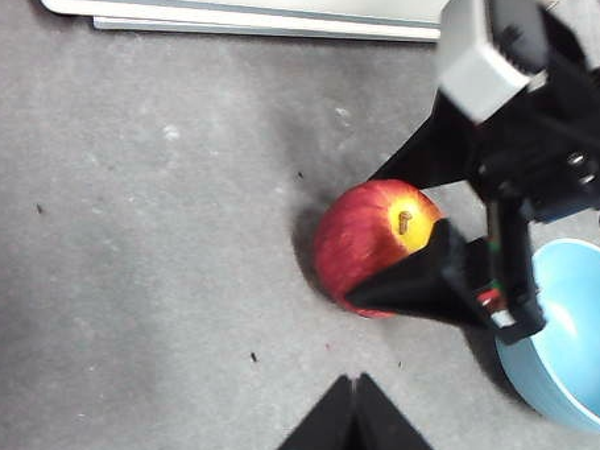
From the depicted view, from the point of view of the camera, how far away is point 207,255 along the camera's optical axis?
12.99 inches

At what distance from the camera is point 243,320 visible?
32.0 centimetres

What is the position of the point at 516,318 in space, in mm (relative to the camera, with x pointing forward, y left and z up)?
(256, -95, -41)

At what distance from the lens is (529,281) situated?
0.834ft

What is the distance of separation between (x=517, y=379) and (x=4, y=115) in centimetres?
31.4

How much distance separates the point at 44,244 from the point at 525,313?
0.225 m

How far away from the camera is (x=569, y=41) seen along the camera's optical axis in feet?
0.826

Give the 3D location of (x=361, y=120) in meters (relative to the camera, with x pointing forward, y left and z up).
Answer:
(0.429, -0.044, 0.075)

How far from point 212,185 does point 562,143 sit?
19.4 centimetres

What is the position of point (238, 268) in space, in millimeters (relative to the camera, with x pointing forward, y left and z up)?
(334, 34, -24)

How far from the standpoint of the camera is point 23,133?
32.2 cm

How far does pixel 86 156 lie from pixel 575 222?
0.371m

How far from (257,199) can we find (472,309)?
0.498ft

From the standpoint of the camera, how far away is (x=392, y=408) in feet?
0.330

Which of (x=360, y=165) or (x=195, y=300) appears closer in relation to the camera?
(x=195, y=300)

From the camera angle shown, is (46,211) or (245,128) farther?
(245,128)

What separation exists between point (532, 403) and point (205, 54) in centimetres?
29.7

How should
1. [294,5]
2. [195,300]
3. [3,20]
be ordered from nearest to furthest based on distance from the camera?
[195,300] < [3,20] < [294,5]

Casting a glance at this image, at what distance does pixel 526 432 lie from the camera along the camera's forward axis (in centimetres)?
35.8

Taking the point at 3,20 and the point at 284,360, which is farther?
the point at 3,20

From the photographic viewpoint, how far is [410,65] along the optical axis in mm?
483

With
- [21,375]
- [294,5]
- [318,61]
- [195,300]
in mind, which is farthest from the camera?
[318,61]

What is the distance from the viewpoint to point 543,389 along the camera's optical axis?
1.048ft
